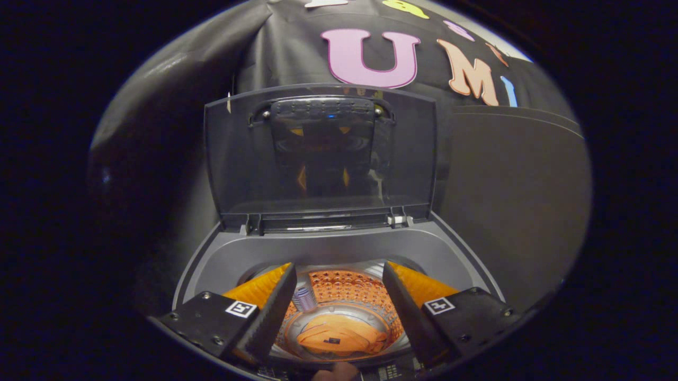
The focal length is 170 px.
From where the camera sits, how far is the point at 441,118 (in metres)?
0.44

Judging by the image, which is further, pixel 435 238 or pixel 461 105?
pixel 461 105

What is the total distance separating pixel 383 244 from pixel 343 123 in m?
0.21

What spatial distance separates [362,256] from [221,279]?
224 millimetres

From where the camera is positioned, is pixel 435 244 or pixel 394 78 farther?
pixel 394 78

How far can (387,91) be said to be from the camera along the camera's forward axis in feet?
0.68

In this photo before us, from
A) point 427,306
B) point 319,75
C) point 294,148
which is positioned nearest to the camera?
point 427,306

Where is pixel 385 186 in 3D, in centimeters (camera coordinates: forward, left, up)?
(27.6, -6.7, 2.1)

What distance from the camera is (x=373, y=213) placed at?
0.29 metres

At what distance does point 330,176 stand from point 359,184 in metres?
0.05

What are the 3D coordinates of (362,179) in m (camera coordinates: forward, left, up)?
(0.267, -0.028, 0.031)

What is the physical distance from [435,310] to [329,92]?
0.903 ft

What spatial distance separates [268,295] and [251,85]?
1.790 feet

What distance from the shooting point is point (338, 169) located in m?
0.26

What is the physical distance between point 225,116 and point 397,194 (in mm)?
322

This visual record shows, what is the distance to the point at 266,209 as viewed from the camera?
0.27 m

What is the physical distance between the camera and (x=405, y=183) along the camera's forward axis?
0.28m

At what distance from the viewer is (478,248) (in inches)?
8.80

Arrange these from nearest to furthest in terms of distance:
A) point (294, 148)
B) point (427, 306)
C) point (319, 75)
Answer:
point (427, 306), point (294, 148), point (319, 75)

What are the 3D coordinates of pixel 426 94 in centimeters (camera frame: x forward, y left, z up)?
(40.1, -25.5, 36.9)

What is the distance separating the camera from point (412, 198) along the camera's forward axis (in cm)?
29.1

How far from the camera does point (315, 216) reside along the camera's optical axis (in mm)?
280
